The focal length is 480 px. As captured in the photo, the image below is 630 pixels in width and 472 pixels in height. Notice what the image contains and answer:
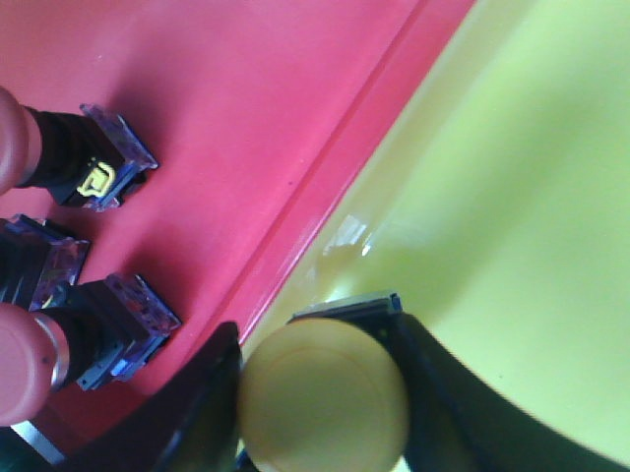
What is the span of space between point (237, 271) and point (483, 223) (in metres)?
0.105

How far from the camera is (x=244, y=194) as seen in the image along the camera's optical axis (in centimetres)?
21.3

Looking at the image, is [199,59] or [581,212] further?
[199,59]

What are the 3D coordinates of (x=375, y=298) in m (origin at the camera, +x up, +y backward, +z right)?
(-0.019, -0.126, 0.016)

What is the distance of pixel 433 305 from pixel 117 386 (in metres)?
0.148

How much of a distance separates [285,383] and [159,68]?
0.176m

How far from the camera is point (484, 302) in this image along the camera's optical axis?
190 mm

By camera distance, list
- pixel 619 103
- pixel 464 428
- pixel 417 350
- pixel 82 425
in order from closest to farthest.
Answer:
pixel 464 428, pixel 417 350, pixel 619 103, pixel 82 425

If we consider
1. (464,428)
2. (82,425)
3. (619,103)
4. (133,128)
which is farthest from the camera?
(133,128)

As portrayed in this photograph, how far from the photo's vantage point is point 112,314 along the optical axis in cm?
19.1

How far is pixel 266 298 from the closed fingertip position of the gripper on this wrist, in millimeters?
66

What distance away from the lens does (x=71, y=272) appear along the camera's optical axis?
0.749 ft

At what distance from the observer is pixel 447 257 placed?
0.637 ft

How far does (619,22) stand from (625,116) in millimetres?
34

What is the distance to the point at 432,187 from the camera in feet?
0.640

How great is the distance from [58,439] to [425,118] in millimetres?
191

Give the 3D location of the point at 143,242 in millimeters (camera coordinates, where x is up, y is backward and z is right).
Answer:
(-8, -226, -79)

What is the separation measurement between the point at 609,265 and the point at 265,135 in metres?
0.143

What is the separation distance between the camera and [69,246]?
22.1cm

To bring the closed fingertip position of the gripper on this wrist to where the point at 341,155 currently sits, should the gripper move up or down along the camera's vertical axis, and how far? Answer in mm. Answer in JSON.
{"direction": "up", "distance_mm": 57}

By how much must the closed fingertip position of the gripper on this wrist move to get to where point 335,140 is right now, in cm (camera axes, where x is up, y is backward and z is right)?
(6.3, -5.9, 0.5)

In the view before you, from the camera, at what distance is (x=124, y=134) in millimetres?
217

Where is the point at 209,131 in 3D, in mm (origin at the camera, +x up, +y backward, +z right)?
(42, -217, -46)

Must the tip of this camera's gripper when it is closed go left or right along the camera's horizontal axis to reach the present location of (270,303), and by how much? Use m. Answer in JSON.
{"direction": "left", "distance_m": 0.019}

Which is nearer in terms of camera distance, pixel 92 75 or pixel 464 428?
pixel 464 428

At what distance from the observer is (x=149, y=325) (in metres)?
0.201

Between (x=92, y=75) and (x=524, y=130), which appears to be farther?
(x=92, y=75)
